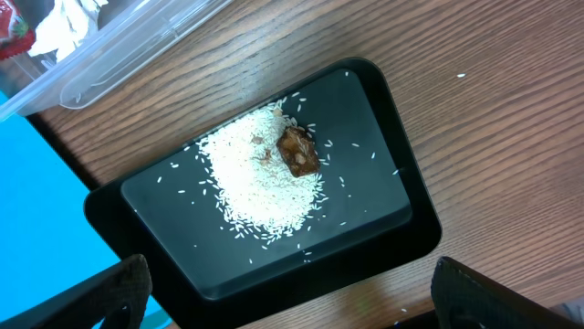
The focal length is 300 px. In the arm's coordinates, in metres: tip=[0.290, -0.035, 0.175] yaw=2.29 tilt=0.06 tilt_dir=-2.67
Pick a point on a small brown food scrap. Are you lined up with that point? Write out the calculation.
Small brown food scrap: at (295, 144)
Spot straight below the gripper: (287, 134)
Gap right in the image ≈ 0.005 m
Gap up in the image ≈ -0.007 m
Image right, in the arm's axes = (cos(yaw), sin(yaw)) = (cos(2.29), sin(2.29)) = (-0.659, 0.752)
Image up, in the arm's axes = (-sin(yaw), cos(yaw)) = (-0.752, -0.659)
Move = gap right * image right + gap up * image up = 0.005 * (-0.659, 0.752) + (-0.007) * (-0.752, -0.659) = (0.002, 0.008) m
Target = tip + move = (0.290, -0.035) + (0.002, 0.008) = (0.292, -0.027) m
Distance to move = sqrt(0.002^2 + 0.008^2) = 0.008 m
Lined up (within 0.02 m)? 0.008 < 0.02, so yes
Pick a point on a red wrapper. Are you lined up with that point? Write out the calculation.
Red wrapper: at (16, 36)
Spot straight below the gripper: (287, 134)
Gap right in the image ≈ -0.198 m
Gap up in the image ≈ 0.075 m
Image right, in the arm's axes = (cos(yaw), sin(yaw)) = (cos(2.29), sin(2.29)) = (-0.659, 0.752)
Image up, in the arm's axes = (-sin(yaw), cos(yaw)) = (-0.752, -0.659)
Move = gap right * image right + gap up * image up = -0.198 * (-0.659, 0.752) + 0.075 * (-0.752, -0.659) = (0.074, -0.198) m
Target = tip + move = (0.290, -0.035) + (0.074, -0.198) = (0.364, -0.233) m
Distance to move = sqrt(0.074^2 + (-0.198)^2) = 0.211 m
Lined up (within 0.02 m)? 0.211 >= 0.02, so no
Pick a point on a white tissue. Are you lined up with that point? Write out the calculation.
White tissue: at (67, 26)
Spot straight below the gripper: (287, 134)
Gap right in the image ≈ -0.161 m
Gap up in the image ≈ 0.082 m
Image right, in the arm's axes = (cos(yaw), sin(yaw)) = (cos(2.29), sin(2.29)) = (-0.659, 0.752)
Image up, in the arm's axes = (-sin(yaw), cos(yaw)) = (-0.752, -0.659)
Move = gap right * image right + gap up * image up = -0.161 * (-0.659, 0.752) + 0.082 * (-0.752, -0.659) = (0.044, -0.175) m
Target = tip + move = (0.290, -0.035) + (0.044, -0.175) = (0.334, -0.210) m
Distance to move = sqrt(0.044^2 + (-0.175)^2) = 0.180 m
Lined up (within 0.02 m)? 0.180 >= 0.02, so no
